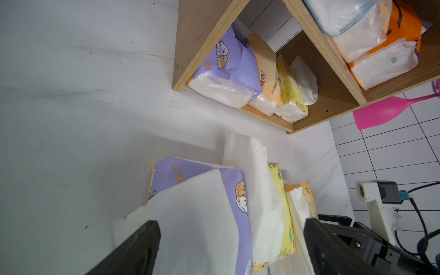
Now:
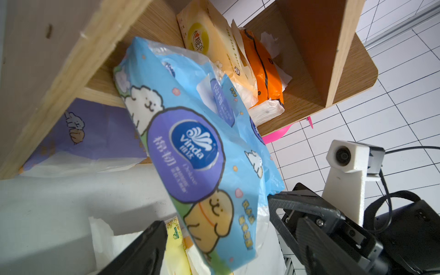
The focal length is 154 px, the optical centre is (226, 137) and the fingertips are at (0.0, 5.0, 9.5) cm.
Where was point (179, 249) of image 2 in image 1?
[282, 187]
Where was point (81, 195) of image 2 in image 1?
[209, 119]
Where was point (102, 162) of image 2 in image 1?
[234, 84]
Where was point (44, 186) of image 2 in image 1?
[192, 103]
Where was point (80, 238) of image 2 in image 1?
[209, 149]
